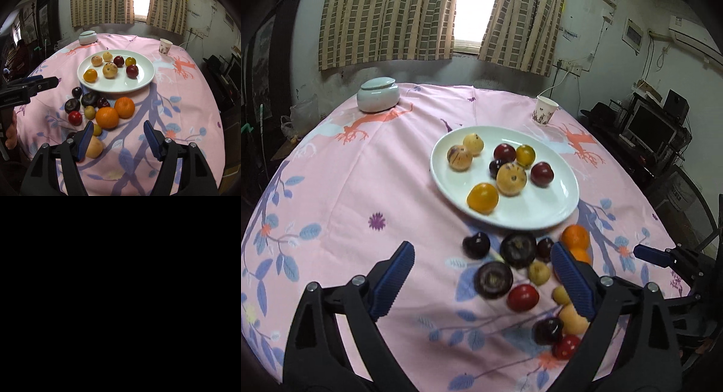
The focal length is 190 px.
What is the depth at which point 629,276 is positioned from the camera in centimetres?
20.7

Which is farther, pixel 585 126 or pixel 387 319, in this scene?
pixel 585 126

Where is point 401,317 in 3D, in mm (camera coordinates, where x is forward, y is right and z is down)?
(141, -80, 126)

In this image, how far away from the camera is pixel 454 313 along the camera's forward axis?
0.16 m

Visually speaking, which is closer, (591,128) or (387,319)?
(387,319)

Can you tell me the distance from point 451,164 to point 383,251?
0.541ft

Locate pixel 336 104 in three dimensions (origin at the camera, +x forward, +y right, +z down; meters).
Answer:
(0.905, -1.039, -0.622)

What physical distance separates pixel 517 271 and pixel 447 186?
15.2 centimetres

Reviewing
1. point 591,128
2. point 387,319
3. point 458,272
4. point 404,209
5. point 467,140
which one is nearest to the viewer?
point 387,319

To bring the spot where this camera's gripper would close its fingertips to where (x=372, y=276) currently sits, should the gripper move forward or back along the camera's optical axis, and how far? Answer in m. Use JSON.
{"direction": "back", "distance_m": 0.058}

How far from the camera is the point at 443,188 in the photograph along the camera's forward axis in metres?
0.23

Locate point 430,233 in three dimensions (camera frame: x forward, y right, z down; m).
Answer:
(0.220, -0.064, 0.053)

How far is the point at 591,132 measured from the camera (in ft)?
3.72

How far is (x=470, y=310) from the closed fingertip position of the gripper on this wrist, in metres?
0.09

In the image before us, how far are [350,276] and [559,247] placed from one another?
0.21 meters

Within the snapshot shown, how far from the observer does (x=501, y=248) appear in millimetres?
209

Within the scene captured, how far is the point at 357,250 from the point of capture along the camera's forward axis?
0.590 ft

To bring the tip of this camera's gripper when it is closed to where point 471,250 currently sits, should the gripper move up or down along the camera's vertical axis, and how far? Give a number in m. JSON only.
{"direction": "down", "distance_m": 0.030}

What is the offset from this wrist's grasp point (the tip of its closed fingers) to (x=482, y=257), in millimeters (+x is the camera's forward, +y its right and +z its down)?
(72, 0, 40)

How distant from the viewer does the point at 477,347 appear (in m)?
0.13

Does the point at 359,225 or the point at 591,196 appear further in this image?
the point at 591,196

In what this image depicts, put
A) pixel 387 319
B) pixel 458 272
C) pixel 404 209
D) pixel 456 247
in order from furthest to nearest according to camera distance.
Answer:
pixel 404 209
pixel 456 247
pixel 458 272
pixel 387 319

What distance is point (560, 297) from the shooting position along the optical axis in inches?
6.71

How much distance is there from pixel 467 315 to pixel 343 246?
0.17 metres

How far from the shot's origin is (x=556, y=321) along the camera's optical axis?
145mm

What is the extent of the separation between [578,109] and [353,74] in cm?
167.6

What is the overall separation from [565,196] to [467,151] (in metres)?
0.18
